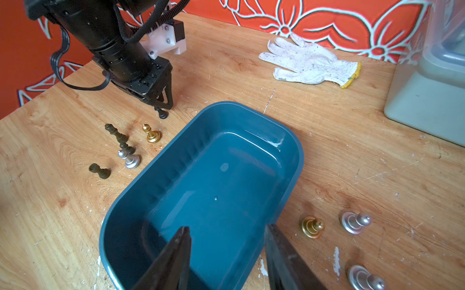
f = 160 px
the storage box near (297, 163) lateral position vs fingertips: 3.4 inches right
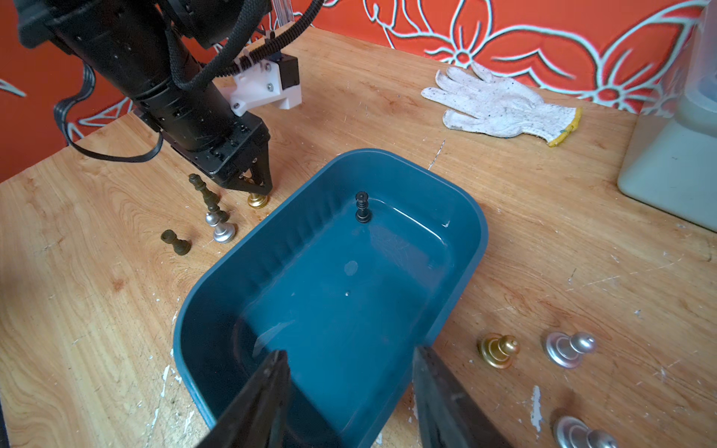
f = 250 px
the storage box near (472, 233) lateral position vs fingertips: 4.2 inches right
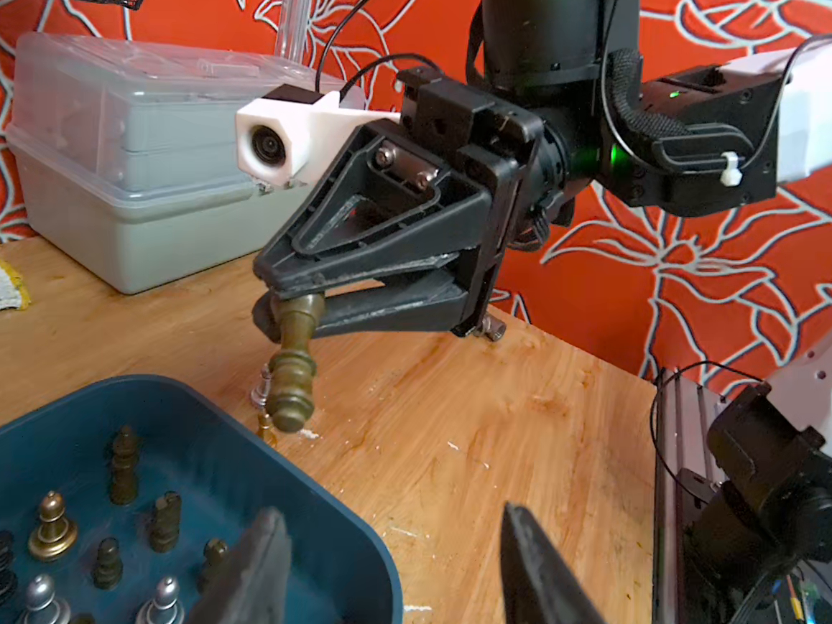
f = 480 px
the box near (144, 385) lateral position vs fingertips: 6.7 inches left
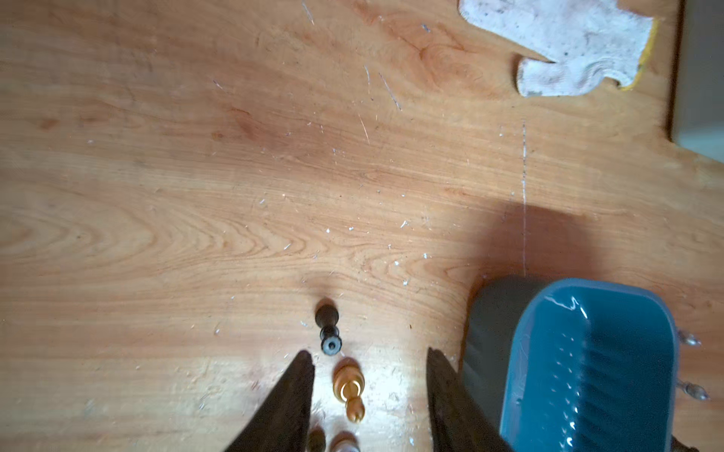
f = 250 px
the storage box near (579, 364) lateral position vs fingertips: 8.6 inches right
